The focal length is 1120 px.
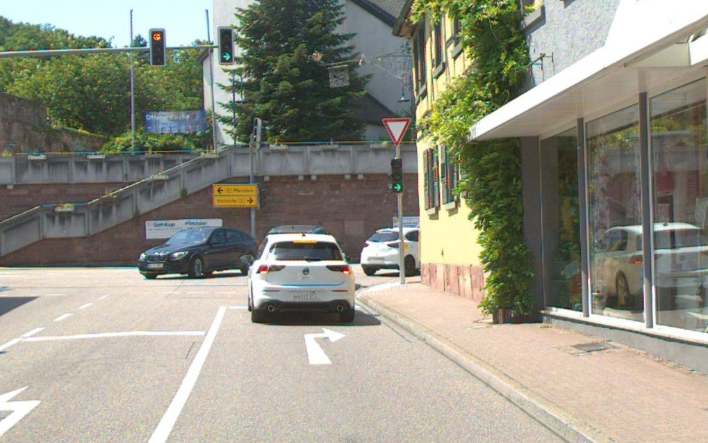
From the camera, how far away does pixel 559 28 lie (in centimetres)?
1432

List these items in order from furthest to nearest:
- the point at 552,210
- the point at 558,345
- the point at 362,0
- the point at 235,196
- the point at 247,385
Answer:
the point at 362,0
the point at 235,196
the point at 552,210
the point at 558,345
the point at 247,385

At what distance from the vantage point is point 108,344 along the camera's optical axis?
610 inches

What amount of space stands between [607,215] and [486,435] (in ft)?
19.0

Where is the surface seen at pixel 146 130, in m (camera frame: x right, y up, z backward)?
(-10.79, 4.52, -59.91)

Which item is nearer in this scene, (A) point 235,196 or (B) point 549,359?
(B) point 549,359

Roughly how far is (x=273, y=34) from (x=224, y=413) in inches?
2039

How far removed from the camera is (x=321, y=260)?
18542mm

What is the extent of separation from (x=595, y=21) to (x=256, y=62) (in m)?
47.5

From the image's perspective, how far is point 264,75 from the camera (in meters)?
60.1

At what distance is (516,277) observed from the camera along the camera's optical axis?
1612cm

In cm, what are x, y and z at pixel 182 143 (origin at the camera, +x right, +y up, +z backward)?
(-908, 394, -6080)

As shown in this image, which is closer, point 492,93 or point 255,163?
point 492,93

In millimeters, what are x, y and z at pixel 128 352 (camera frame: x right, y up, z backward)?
(-2831, -1569, -14448)

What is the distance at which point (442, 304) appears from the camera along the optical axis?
2081cm

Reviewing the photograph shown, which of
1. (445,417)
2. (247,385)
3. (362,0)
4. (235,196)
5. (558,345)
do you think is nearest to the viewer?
(445,417)

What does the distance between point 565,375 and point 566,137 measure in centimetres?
646

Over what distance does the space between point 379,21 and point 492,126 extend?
56216mm

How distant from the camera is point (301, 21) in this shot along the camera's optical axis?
200ft

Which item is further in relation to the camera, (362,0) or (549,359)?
(362,0)

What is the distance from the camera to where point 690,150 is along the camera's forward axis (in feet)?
41.4

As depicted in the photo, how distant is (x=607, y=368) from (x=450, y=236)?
1374 cm

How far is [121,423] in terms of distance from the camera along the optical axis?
356 inches
